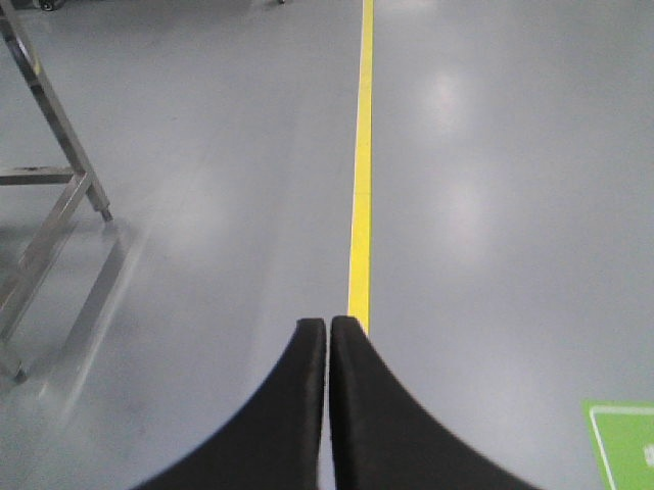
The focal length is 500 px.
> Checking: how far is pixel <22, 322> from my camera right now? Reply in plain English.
The depth is 1.37 metres.
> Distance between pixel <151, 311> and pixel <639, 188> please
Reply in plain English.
About 1.53 metres, straight-line.
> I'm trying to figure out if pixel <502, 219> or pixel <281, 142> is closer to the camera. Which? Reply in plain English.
Pixel <502, 219>, I think.
